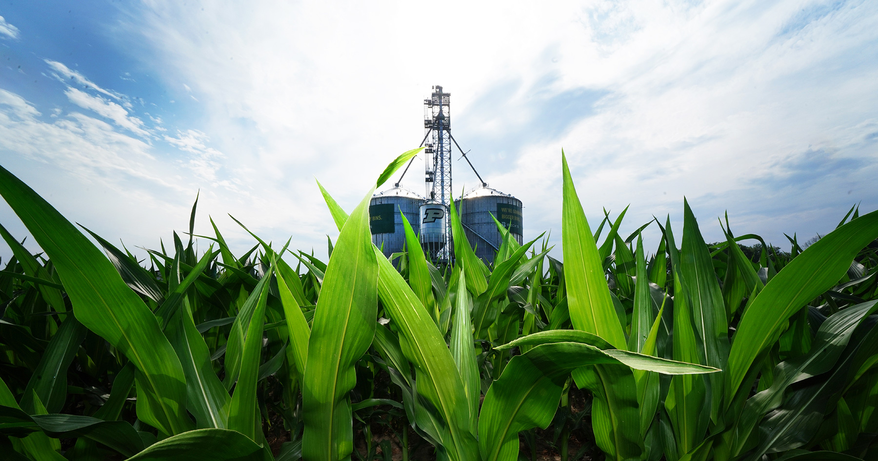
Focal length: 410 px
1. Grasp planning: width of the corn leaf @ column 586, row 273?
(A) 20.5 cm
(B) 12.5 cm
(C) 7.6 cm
C
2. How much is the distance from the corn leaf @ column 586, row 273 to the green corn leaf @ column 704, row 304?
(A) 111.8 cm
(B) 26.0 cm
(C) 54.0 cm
B
